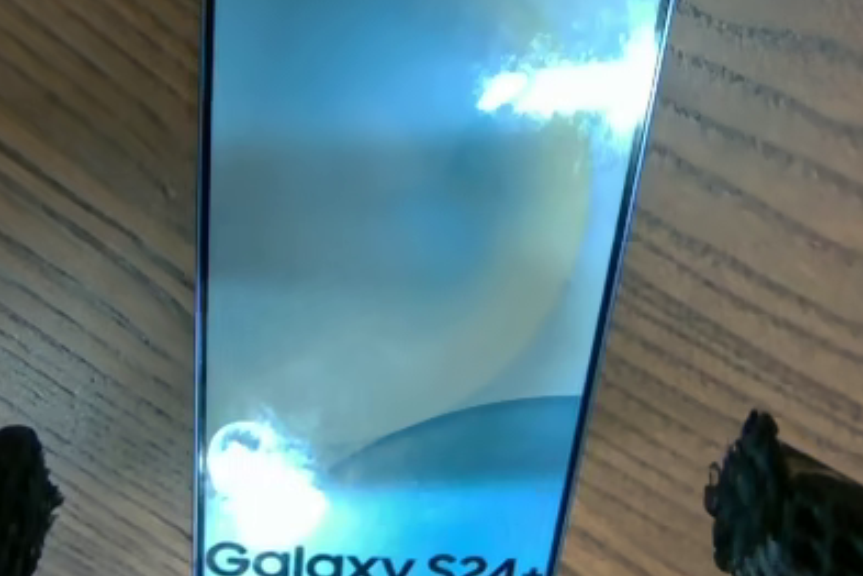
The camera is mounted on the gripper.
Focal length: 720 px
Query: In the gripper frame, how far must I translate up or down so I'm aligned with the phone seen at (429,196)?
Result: 2.1 cm up
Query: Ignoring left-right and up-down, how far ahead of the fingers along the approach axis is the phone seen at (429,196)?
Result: 4.1 cm
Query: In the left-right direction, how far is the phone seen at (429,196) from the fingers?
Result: 0.6 cm right
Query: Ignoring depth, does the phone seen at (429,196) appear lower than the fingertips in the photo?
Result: no
